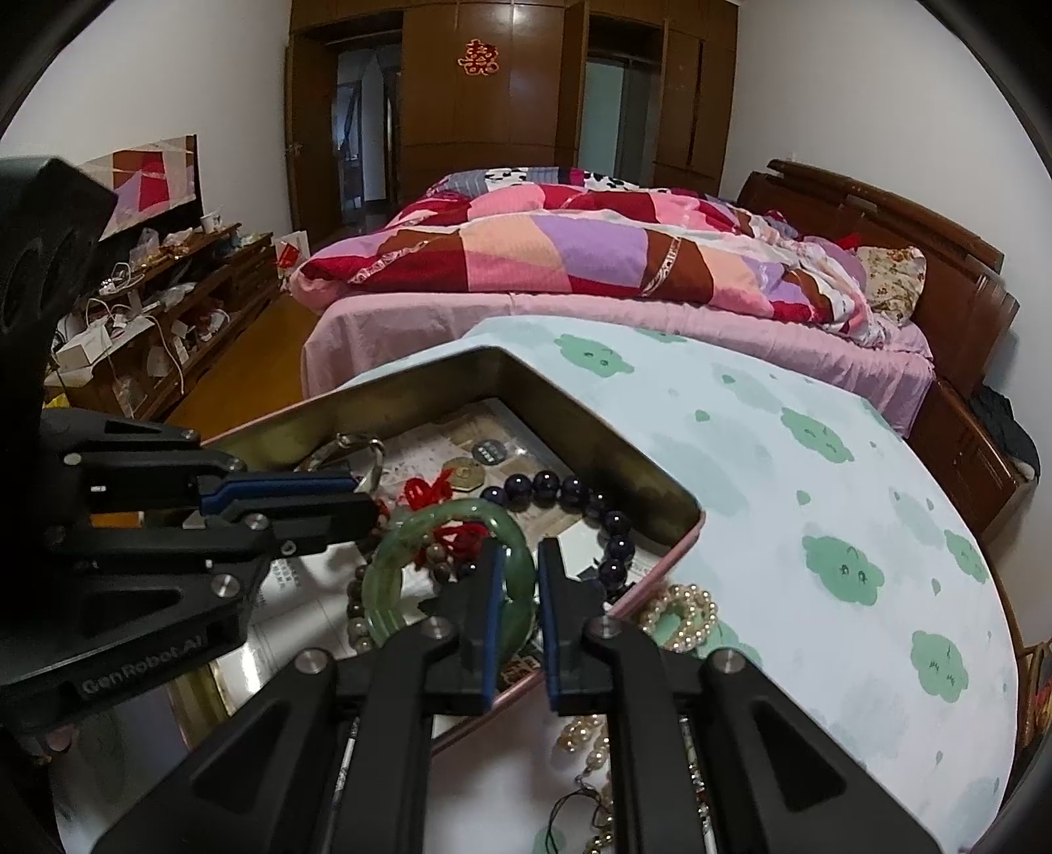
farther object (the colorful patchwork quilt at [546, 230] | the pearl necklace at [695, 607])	The colorful patchwork quilt.
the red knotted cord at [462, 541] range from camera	16.1 cm.
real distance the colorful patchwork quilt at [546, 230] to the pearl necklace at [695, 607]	81.2 cm.
